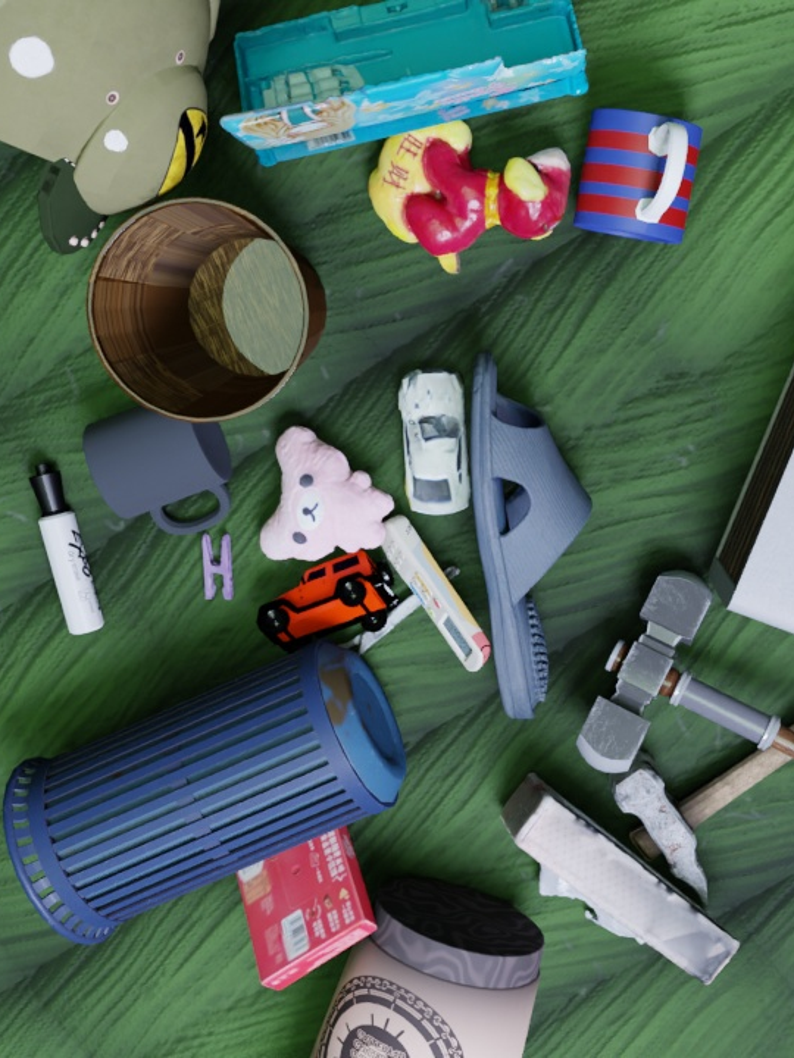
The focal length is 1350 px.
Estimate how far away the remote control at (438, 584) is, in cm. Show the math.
Edge pixels: (385, 521), (484, 664)
Physical span parallel to the image plane ~ 12.5 cm
Apparent span = sqrt((484 - 385)**2 + (664 - 521)**2) = 174 px
Distance from the camera = focal length * physical span / apparent span = 1350 * 12.5 / 174 = 97.0 cm
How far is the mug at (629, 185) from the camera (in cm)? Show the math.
Edge pixels: (649, 113), (627, 238)
Physical span parallel to the image plane ~ 8.4 cm
Apparent span = sqrt((649 - 627)**2 + (238 - 113)**2) = 127 px
Distance from the camera = focal length * physical span / apparent span = 1350 * 8.4 / 127 = 89.3 cm
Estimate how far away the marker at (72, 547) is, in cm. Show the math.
Edge pixels: (39, 461), (88, 634)
Physical span parallel to the image plane ~ 13.1 cm
Apparent span = sqrt((88 - 39)**2 + (634 - 461)**2) = 180 px
Distance from the camera = focal length * physical span / apparent span = 1350 * 13.1 / 180 = 98.2 cm
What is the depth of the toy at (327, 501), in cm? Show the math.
Edge pixels: (303, 426), (303, 561)
Physical span parallel to the image plane ~ 9.6 cm
Apparent span = 561 - 426 = 135 px
Distance from the camera = focal length * physical span / apparent span = 1350 * 9.6 / 135 = 96.0 cm
